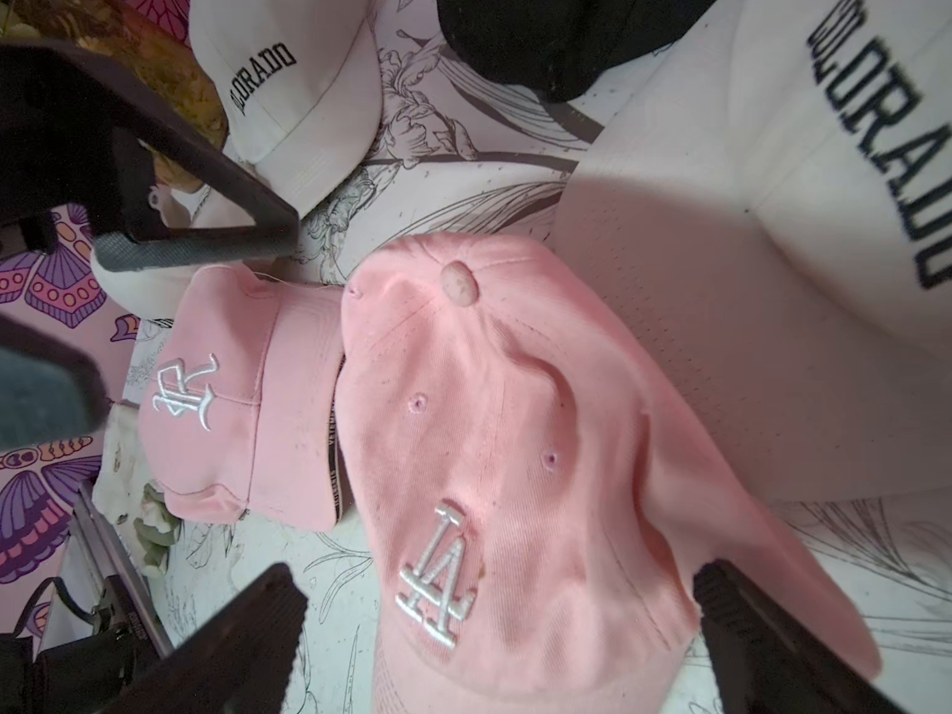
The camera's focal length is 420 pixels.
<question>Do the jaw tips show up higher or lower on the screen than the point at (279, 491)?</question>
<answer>Lower.</answer>
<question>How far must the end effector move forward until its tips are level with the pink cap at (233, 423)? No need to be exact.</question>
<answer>16 cm.</answer>
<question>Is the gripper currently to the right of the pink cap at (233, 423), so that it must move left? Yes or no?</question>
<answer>Yes.</answer>
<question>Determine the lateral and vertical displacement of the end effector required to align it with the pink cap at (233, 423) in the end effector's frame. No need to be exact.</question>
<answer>Left 17 cm and down 7 cm.</answer>
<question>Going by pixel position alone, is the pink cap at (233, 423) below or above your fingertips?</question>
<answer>Above.</answer>
